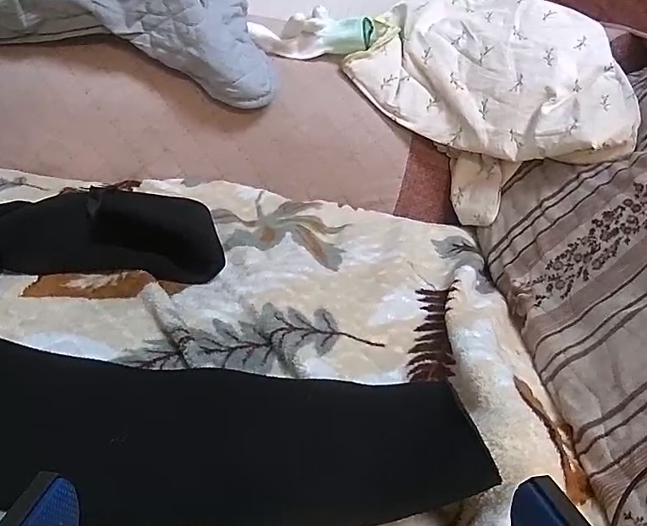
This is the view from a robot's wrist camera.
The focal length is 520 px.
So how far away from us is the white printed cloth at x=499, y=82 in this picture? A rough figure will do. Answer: 22 in
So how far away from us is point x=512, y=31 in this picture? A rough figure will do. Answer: 22 in
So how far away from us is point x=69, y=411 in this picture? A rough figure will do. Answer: 10 in
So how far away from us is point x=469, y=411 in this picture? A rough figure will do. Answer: 11 in
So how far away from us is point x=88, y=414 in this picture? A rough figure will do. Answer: 10 in
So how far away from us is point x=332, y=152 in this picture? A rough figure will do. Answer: 24 in
